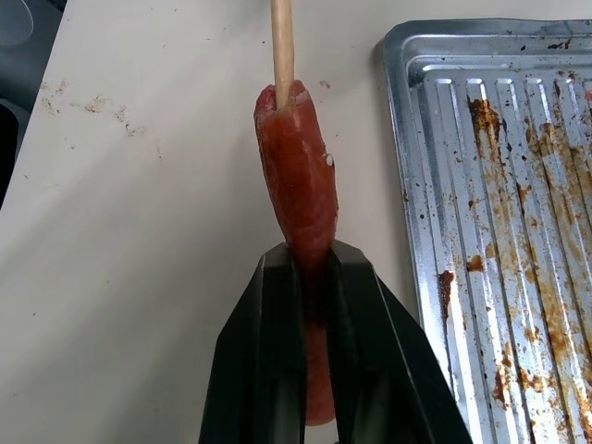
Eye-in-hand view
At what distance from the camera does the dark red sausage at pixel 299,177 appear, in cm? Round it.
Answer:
8 cm
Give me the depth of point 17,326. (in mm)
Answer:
119 mm
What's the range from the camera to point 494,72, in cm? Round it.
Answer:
15 cm
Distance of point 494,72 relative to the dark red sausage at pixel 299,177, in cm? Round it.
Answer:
12 cm
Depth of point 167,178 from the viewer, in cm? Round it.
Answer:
14 cm
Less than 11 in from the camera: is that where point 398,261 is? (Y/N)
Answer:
Y
